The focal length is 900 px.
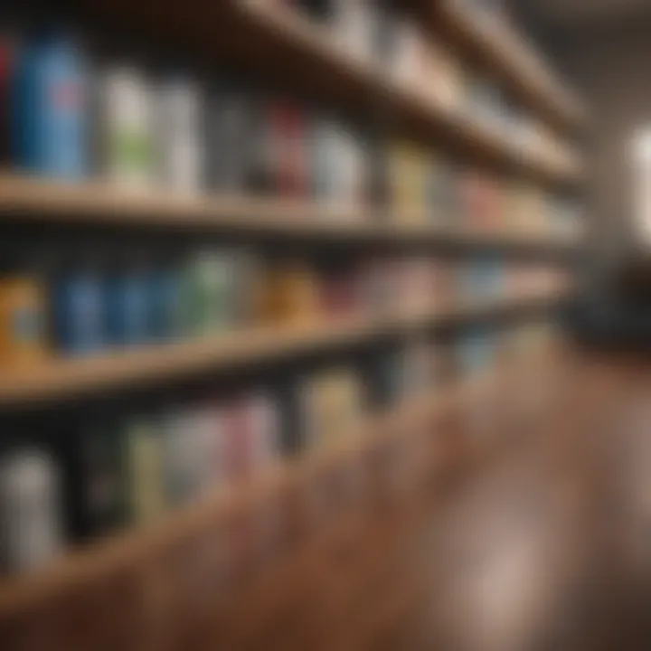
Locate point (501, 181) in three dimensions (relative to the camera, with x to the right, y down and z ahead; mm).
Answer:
(1009, -827, 5164)

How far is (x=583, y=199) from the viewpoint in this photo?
7.21 meters

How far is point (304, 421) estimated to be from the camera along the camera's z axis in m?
2.69

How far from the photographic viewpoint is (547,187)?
6.21 meters

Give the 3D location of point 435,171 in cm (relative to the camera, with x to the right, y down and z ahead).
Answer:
(47, -66, 387)

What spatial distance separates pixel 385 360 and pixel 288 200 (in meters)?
0.98

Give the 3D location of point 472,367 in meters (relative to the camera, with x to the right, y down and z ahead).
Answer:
(0.72, 0.21, 4.41)

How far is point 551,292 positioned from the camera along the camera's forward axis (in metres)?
6.00

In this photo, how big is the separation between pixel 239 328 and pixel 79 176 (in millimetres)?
700

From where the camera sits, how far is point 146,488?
1.97 meters

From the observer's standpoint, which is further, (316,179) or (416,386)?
(416,386)

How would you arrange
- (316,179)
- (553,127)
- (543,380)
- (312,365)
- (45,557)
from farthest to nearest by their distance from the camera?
(553,127)
(543,380)
(312,365)
(316,179)
(45,557)

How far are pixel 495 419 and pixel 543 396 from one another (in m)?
0.77

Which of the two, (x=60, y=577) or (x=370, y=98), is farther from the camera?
(x=370, y=98)

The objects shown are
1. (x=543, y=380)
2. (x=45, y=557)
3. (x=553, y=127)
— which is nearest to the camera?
(x=45, y=557)

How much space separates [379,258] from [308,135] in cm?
69

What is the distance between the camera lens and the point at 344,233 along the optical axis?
2.98 metres

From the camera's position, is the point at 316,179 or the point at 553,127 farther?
the point at 553,127

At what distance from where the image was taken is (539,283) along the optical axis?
5.72 metres

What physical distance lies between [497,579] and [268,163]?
4.21ft

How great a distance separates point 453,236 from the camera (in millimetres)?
3996

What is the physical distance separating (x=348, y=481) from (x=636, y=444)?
1193 millimetres

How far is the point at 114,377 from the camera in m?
1.83
